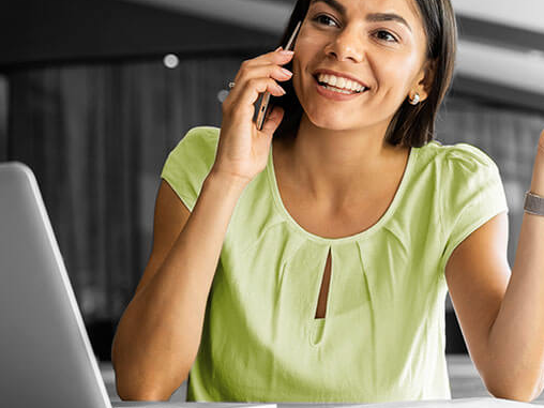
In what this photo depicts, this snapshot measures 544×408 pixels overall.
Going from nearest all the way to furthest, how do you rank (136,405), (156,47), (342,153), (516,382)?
(136,405) < (516,382) < (342,153) < (156,47)

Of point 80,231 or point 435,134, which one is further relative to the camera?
point 80,231

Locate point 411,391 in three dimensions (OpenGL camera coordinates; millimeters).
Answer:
(195, -262, -1385)

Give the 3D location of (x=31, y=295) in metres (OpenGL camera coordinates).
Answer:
(-0.17, -0.06, -0.68)

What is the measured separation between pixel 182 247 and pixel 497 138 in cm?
761

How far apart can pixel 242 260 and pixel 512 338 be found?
402 millimetres

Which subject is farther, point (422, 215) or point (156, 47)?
point (156, 47)

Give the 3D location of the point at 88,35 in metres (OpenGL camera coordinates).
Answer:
(-1.43, 1.31, -7.68)

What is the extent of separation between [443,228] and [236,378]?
360 millimetres

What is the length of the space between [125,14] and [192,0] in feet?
2.03

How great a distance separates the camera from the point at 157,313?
1258mm

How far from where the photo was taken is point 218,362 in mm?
1404

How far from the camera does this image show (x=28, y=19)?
7.71 meters

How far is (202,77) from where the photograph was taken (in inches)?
311

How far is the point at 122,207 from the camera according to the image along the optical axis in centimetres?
792

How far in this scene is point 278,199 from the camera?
57.7 inches

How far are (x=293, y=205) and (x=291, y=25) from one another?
0.27 meters

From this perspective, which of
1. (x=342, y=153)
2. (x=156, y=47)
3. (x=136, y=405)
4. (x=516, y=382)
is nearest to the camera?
(x=136, y=405)

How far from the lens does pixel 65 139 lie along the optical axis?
7959mm

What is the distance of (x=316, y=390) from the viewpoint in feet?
4.40

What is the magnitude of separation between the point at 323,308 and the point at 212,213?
0.83ft

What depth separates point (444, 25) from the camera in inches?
58.7
